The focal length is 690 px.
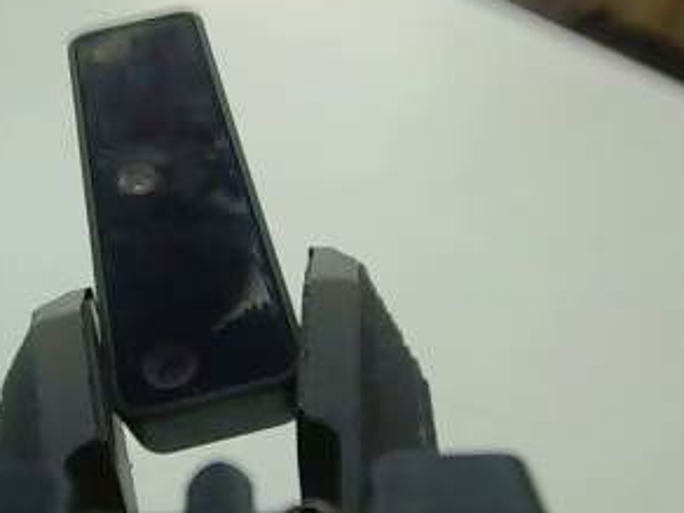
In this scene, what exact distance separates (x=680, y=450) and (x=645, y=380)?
3.3cm

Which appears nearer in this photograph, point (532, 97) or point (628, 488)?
point (628, 488)

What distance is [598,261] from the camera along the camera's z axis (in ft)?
1.147

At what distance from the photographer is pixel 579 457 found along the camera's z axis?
0.835 ft

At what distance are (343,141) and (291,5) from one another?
0.180m

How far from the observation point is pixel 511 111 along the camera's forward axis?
1.478ft

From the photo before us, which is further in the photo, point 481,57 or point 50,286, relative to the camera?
point 481,57

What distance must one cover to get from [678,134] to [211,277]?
1.405ft

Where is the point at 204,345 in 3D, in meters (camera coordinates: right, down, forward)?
(-0.020, 0.013, 0.100)

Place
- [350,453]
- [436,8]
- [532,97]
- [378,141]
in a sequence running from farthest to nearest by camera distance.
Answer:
[436,8] → [532,97] → [378,141] → [350,453]

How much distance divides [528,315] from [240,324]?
22.6 centimetres

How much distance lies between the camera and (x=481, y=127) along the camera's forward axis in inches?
16.82

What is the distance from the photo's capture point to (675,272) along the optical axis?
355mm

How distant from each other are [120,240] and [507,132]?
1.155 feet

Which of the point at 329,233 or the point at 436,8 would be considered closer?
the point at 329,233

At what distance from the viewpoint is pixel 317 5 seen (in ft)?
1.721

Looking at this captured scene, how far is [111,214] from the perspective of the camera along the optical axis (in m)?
0.113

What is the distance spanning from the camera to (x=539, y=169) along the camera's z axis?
40.4 centimetres

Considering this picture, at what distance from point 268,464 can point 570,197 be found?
0.784 ft

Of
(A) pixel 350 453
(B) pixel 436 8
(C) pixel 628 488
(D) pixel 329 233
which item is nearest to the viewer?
(A) pixel 350 453

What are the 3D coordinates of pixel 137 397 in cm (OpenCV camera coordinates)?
(-2.9, 2.0, 9.6)

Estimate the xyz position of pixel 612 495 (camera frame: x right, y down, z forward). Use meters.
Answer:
(0.091, 0.081, 0.246)

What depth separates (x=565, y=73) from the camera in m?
0.504
